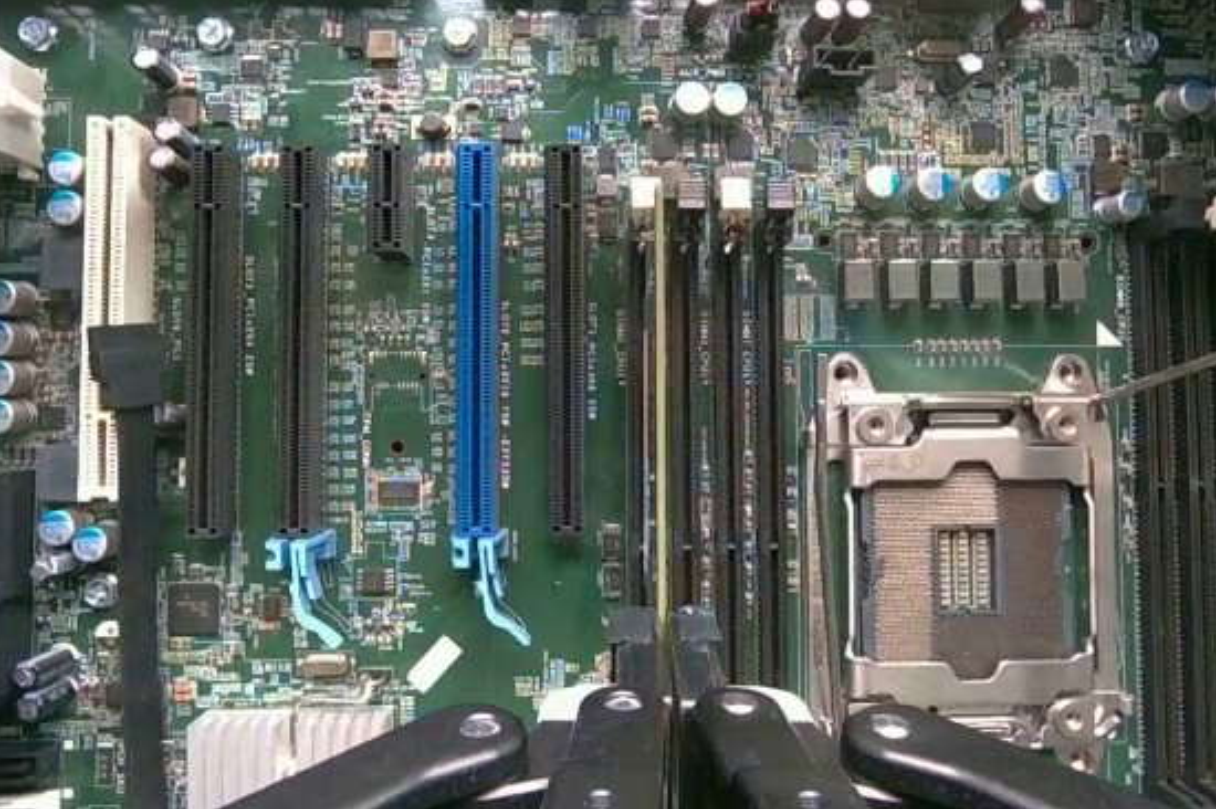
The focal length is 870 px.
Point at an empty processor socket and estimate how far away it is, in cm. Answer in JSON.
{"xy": [962, 564], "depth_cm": 21.0}
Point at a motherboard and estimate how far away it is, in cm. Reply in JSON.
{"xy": [376, 376], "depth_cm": 20.9}
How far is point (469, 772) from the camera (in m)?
0.092
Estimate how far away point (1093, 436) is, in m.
0.212
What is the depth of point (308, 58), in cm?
21.1
